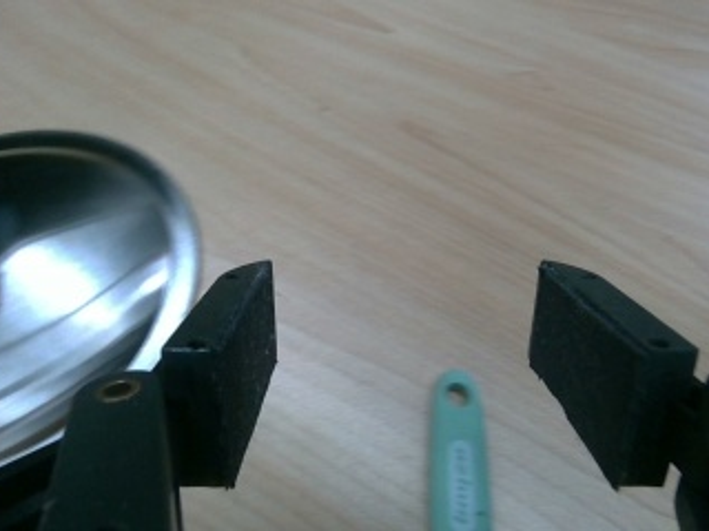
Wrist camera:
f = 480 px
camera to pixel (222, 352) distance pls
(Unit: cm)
7.1 cm
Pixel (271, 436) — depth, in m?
0.151 m
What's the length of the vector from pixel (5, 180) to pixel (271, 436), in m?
0.151 m
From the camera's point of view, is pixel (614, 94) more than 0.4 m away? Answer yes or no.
No
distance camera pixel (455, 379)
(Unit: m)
0.159 m
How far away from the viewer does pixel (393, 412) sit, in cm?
15.5 cm
